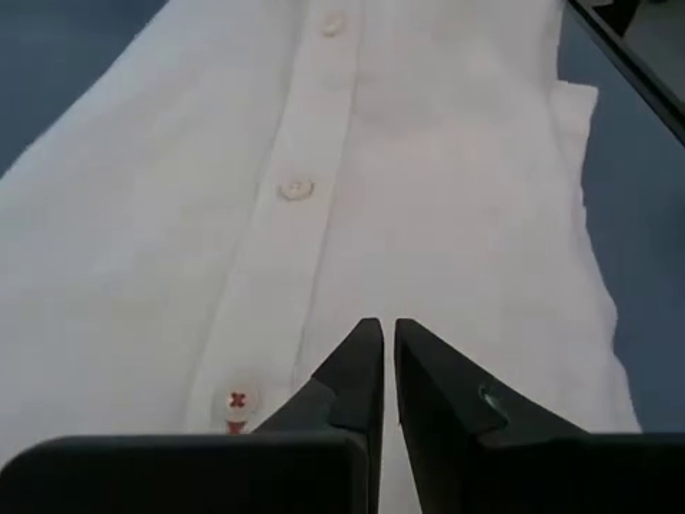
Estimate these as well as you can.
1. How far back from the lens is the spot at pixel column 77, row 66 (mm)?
Around 324 millimetres.
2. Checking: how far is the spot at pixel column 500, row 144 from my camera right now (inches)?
It's 9.1 inches away.
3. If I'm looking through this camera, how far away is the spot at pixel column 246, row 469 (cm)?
Roughly 3.5 centimetres.
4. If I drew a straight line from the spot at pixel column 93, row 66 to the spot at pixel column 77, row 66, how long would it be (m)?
It's about 0.012 metres.
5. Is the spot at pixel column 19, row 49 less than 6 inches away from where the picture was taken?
Nope.
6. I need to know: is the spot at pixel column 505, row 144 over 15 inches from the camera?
Nope.
